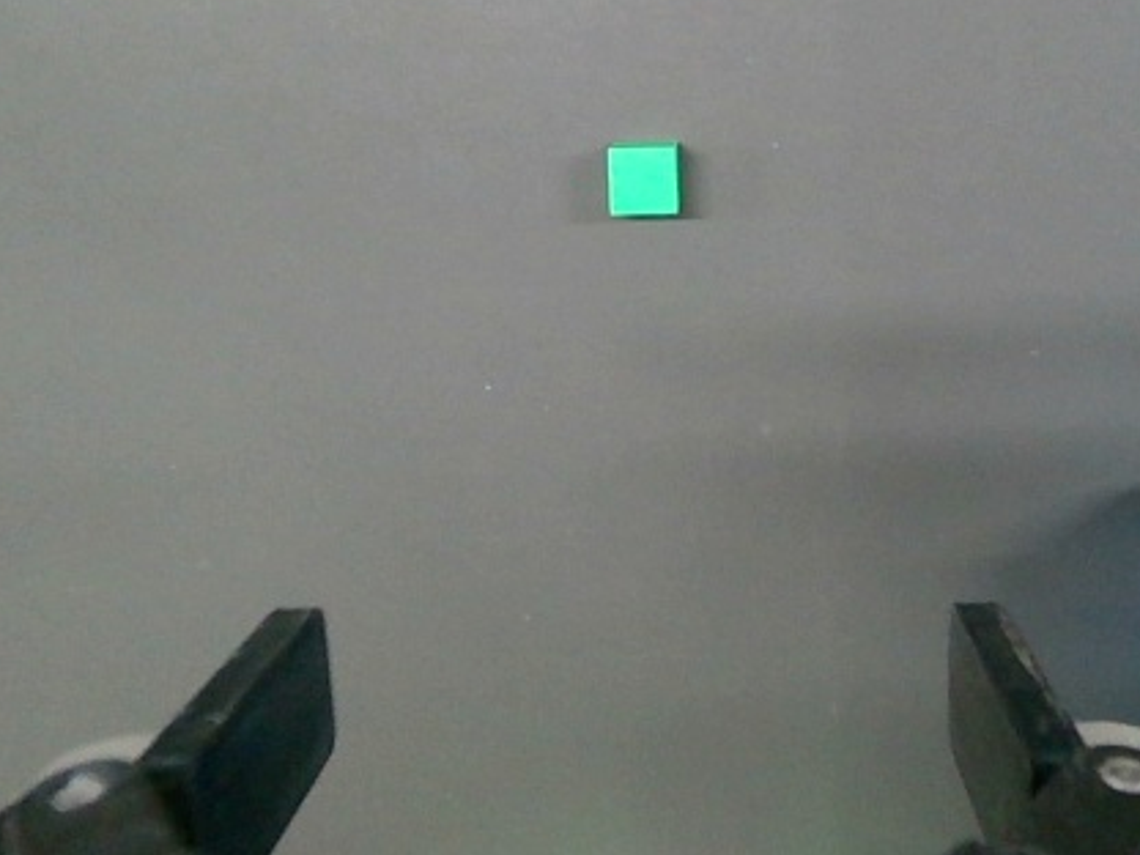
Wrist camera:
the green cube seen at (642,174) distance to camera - 57cm
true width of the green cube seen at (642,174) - 4cm
